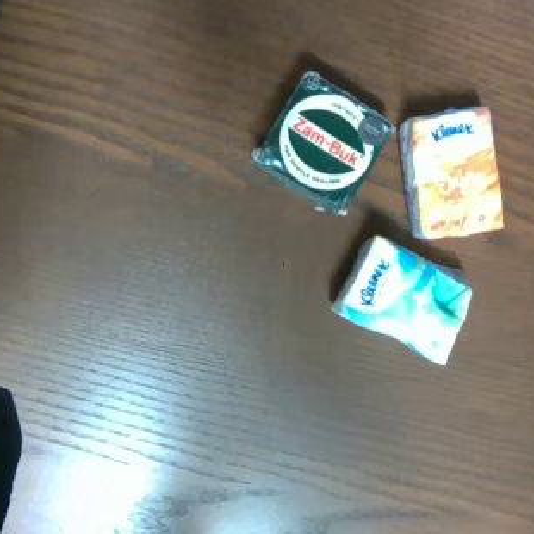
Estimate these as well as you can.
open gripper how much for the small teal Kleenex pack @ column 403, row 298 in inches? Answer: 2in.
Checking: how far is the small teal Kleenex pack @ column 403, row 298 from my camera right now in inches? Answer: 13in.
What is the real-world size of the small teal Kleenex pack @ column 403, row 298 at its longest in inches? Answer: 3in.
